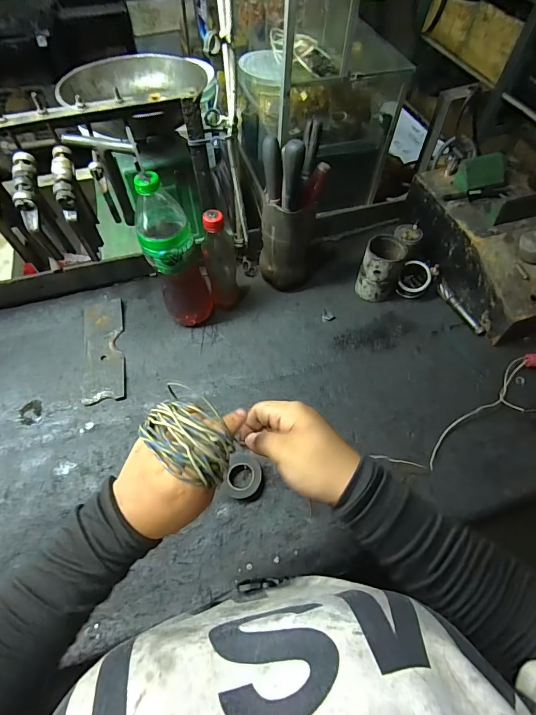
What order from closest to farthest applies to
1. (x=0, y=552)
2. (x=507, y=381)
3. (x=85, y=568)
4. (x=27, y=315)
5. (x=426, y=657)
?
(x=426, y=657), (x=85, y=568), (x=0, y=552), (x=507, y=381), (x=27, y=315)

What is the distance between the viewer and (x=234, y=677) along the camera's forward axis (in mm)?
206

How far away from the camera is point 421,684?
18.3 cm

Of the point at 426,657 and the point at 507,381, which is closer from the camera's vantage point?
the point at 426,657

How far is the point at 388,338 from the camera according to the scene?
66.3 centimetres

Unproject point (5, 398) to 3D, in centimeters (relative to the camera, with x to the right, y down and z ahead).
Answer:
(-43.9, 6.8, 61.6)

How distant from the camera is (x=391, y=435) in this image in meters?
0.58

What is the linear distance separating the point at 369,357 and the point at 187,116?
1.500 ft

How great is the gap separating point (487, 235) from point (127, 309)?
2.162 feet

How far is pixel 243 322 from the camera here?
0.68 m

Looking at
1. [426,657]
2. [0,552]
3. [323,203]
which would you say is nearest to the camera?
[426,657]

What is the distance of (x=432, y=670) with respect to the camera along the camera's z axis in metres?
0.19

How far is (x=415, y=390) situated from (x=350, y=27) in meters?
0.56

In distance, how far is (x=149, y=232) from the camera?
517 millimetres

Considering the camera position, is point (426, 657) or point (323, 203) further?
point (323, 203)

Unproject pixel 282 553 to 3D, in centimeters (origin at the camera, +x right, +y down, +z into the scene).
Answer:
(1.9, 26.4, 49.7)

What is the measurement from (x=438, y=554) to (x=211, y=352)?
1.534 ft

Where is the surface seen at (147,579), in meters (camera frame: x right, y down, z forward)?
(-0.159, 0.294, 0.488)

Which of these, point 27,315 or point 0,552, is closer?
point 0,552

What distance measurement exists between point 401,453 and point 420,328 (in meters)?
0.24

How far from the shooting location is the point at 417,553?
275 millimetres

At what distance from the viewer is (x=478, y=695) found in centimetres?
18.4

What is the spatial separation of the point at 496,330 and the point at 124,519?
0.63 metres
